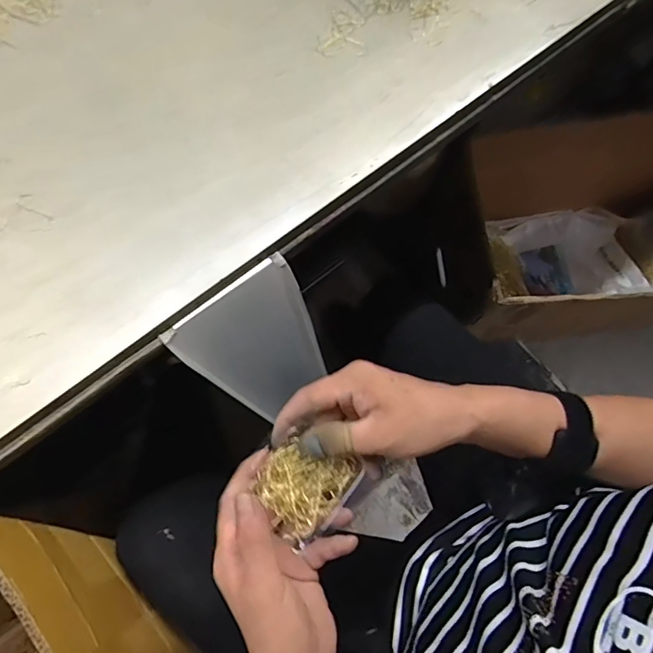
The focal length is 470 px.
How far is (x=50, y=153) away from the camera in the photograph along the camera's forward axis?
41.2cm

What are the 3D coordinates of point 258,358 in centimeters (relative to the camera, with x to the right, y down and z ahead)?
(-6.1, 2.9, 41.8)

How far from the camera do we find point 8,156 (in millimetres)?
412

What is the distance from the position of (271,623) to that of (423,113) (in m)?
0.41

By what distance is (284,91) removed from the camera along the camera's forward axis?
423 millimetres

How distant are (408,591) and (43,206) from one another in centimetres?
44.8

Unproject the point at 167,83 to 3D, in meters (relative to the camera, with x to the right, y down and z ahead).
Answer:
(-0.146, -0.224, 0.434)

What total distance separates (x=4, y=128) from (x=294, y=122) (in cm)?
25.8

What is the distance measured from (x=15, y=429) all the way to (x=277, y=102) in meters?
0.34

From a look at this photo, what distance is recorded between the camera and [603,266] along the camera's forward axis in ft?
4.06

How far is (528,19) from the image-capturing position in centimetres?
44.9

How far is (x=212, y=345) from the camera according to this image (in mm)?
397

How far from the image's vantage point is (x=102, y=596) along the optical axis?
430 mm

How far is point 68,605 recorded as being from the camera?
1.236ft

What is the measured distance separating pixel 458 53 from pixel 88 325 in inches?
15.87

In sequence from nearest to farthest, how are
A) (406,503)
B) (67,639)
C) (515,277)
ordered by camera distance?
(67,639)
(406,503)
(515,277)

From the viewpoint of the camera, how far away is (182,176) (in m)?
0.40

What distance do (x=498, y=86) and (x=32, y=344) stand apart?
45.8cm

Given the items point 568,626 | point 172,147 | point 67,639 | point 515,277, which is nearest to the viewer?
point 568,626

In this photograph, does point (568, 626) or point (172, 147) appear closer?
point (568, 626)

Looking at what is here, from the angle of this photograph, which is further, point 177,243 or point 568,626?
point 177,243

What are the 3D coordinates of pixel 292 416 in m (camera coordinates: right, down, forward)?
(-0.024, 0.063, 0.330)

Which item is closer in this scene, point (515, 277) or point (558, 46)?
point (558, 46)
